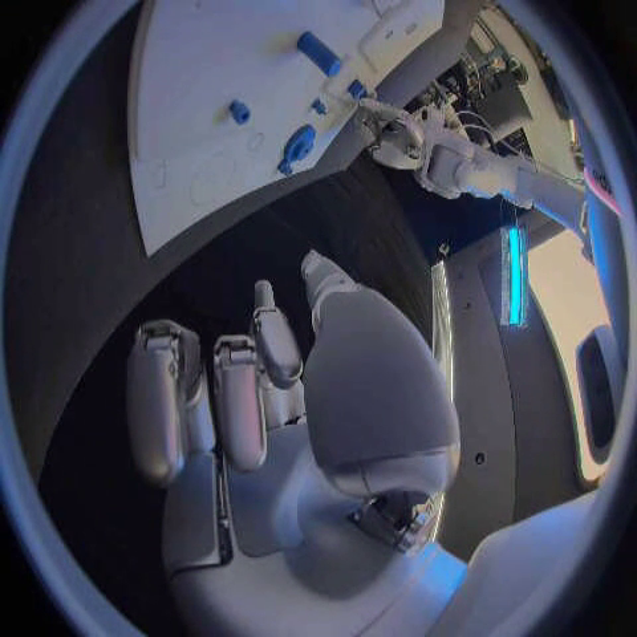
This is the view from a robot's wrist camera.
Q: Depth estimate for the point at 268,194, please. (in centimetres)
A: Estimated at 35.5 cm.
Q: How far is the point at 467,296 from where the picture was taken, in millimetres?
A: Around 1922 mm.
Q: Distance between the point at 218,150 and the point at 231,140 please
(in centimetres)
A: The distance is about 1.6 cm.
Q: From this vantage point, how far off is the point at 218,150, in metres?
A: That's 0.134 m.
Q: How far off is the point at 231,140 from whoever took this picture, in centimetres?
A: The depth is 13.6 cm.
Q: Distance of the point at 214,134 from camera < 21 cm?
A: Yes
